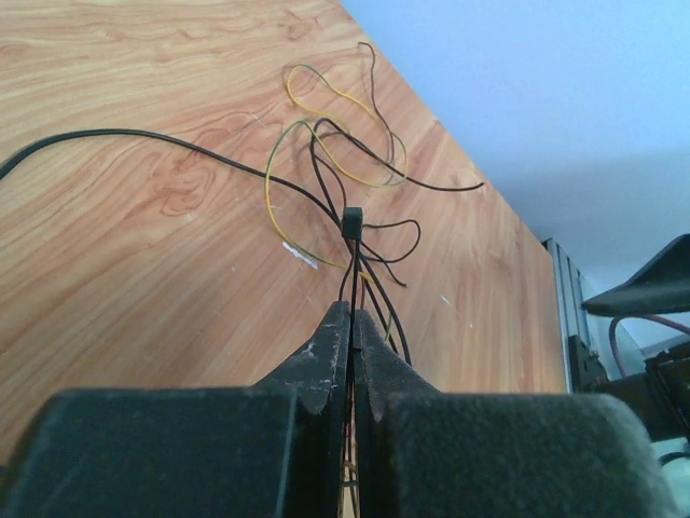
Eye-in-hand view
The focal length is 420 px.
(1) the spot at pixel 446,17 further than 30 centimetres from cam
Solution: Yes
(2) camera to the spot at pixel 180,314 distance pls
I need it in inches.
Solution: 7.0
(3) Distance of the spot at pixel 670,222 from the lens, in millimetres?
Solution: 599
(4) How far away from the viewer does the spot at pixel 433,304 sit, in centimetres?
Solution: 32.3
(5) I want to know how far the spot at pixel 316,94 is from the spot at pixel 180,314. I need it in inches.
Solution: 9.6
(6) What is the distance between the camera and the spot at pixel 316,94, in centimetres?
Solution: 35.5
